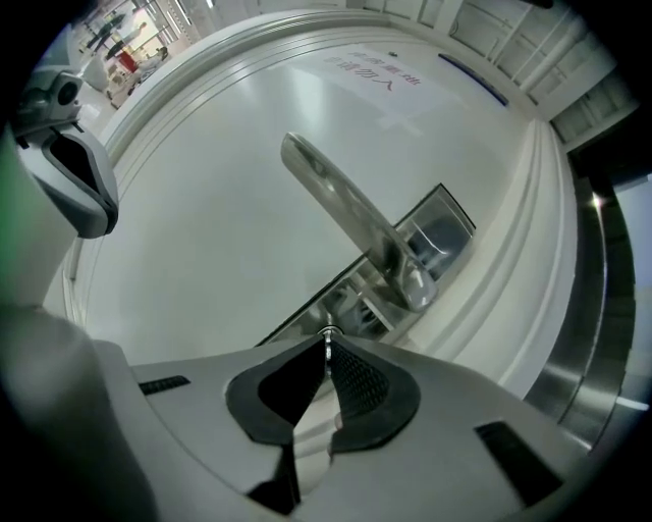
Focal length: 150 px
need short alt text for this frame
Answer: Fisheye wrist-camera view of a robot gripper up close to a white door with a shiny metal lever handle.
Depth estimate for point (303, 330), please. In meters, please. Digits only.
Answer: 0.133
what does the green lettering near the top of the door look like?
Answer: The lettering isn't green, it's reddish-pink and looks like Chinese characters.
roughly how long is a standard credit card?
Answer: About 8.6 cm
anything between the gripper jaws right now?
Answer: There's a shiny metal piece between the dark pads, but I can't tell exactly what it is.
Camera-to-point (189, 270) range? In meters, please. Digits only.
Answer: 0.144
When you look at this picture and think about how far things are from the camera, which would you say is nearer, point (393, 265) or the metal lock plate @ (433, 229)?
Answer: point (393, 265)
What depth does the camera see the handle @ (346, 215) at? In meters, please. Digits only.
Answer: 0.081
